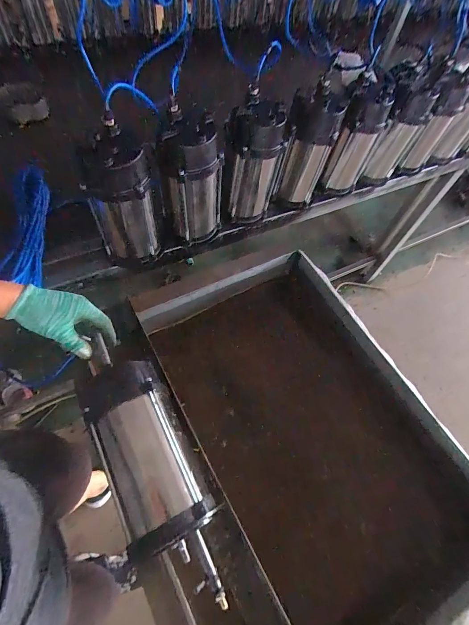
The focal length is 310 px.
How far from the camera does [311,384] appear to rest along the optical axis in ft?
2.438

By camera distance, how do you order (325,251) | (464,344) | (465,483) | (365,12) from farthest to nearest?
(325,251) > (464,344) > (365,12) > (465,483)

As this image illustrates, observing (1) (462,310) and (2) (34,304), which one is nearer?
(2) (34,304)

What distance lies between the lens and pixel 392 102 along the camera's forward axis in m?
0.700

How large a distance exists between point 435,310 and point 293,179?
1.229m

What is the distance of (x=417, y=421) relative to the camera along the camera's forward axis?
0.635 meters

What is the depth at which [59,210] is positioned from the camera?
2.017ft

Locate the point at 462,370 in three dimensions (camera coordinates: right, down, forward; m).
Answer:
(1.068, 0.270, 1.464)

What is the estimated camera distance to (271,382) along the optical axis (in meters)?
0.767

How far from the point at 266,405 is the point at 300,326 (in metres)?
0.206

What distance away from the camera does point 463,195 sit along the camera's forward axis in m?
2.031

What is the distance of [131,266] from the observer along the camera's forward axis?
0.697m

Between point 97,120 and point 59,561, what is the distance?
0.642 metres

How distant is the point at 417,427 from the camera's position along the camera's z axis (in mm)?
633

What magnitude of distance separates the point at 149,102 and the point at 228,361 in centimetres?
56.1

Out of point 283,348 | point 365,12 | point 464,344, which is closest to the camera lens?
point 283,348

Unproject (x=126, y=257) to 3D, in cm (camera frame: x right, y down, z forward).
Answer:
(-23.6, -11.9, 68.2)

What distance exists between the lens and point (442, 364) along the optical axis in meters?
1.457

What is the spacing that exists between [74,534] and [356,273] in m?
1.596

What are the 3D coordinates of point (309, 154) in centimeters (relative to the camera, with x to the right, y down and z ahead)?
(17.3, -36.3, 72.0)

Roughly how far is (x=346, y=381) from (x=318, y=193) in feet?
1.718

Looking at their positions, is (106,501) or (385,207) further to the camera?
(385,207)

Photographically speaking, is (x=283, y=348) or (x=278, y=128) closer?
(x=278, y=128)
